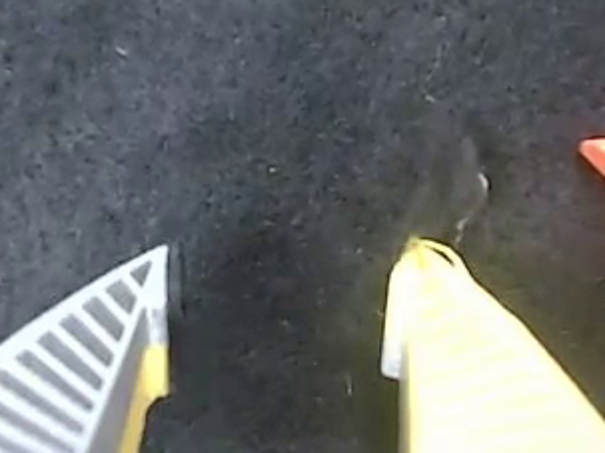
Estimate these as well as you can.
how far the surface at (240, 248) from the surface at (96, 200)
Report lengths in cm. 2.3 cm.
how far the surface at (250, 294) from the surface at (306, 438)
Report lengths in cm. 2.3 cm.
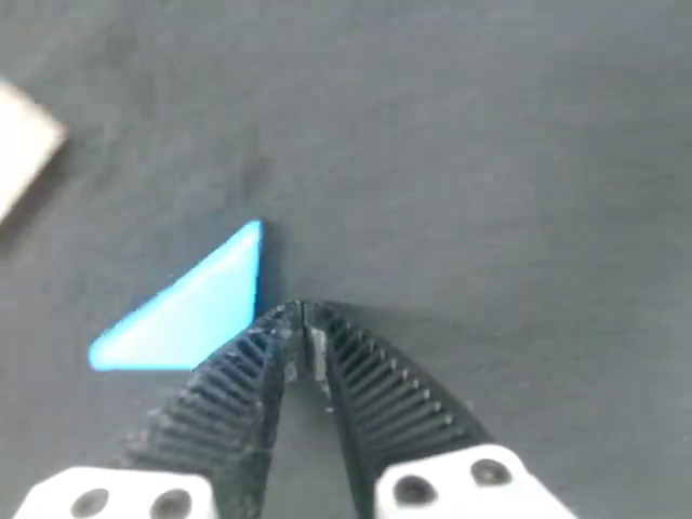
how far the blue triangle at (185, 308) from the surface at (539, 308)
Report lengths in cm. 8.4 cm.
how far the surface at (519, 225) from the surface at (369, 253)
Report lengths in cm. 3.5 cm.
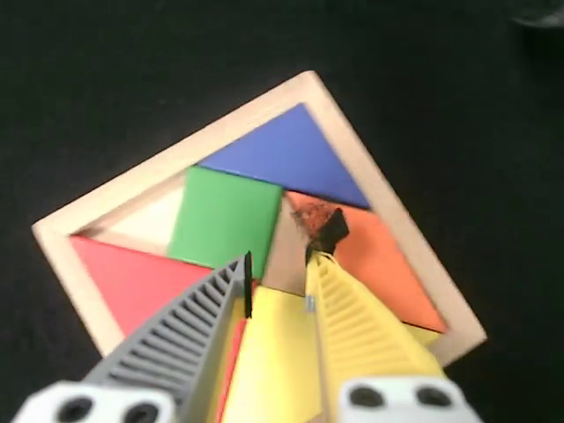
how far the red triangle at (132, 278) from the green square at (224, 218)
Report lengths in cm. 3.9 cm.
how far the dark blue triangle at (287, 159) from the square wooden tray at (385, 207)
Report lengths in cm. 4.2 cm.
